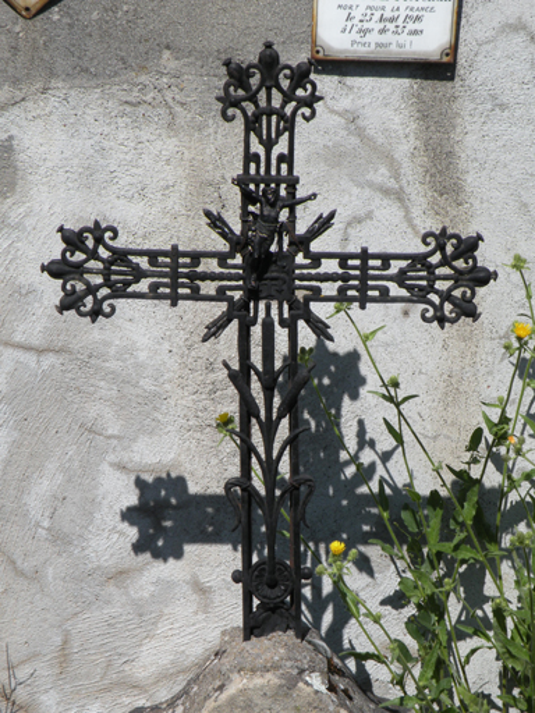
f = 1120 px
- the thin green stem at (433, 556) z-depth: 4 ft
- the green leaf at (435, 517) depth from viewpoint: 5 ft
